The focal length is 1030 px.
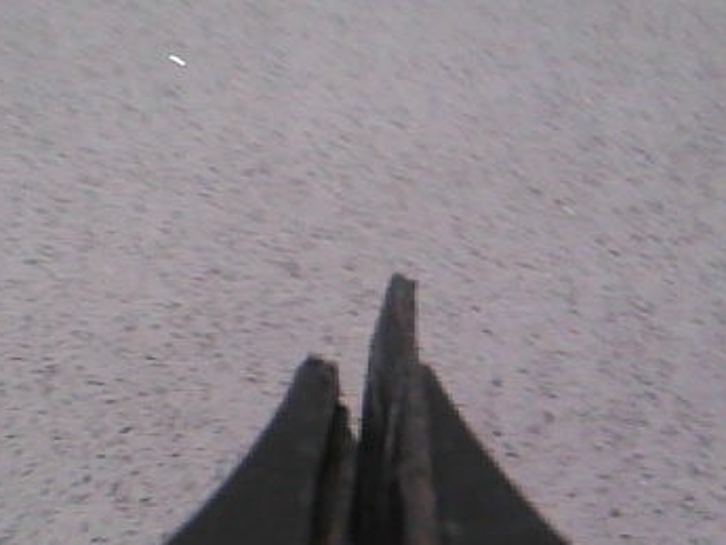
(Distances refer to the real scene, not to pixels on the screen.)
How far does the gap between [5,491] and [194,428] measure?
0.06 meters

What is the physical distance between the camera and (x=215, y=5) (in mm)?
519

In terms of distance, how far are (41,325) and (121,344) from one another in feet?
0.10

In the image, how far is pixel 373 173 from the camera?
405 millimetres

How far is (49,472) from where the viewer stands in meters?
0.31

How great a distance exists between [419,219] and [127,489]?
0.478 ft

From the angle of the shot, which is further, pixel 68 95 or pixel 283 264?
pixel 68 95

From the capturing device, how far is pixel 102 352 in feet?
1.12

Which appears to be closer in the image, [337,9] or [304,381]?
[304,381]

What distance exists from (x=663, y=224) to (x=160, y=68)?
0.24 m

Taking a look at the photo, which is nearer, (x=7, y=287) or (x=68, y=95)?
(x=7, y=287)

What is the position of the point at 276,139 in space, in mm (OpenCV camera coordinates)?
(-36, -55, 425)

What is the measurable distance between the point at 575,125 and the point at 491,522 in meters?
0.36

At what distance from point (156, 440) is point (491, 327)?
0.366ft

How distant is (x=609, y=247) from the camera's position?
366 mm

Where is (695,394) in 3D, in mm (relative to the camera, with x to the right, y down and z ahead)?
(100, 37, 315)

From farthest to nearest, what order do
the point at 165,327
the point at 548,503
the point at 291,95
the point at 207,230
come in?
the point at 291,95, the point at 207,230, the point at 165,327, the point at 548,503

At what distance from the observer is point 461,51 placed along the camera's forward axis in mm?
468

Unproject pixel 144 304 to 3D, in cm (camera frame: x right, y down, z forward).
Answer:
(-7.5, 1.1, 35.7)

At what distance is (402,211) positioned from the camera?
387 mm

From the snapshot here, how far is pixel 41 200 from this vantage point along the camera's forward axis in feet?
1.32

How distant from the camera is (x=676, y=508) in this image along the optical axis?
0.937 feet

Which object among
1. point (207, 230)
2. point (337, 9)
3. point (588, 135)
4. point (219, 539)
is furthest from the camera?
point (337, 9)
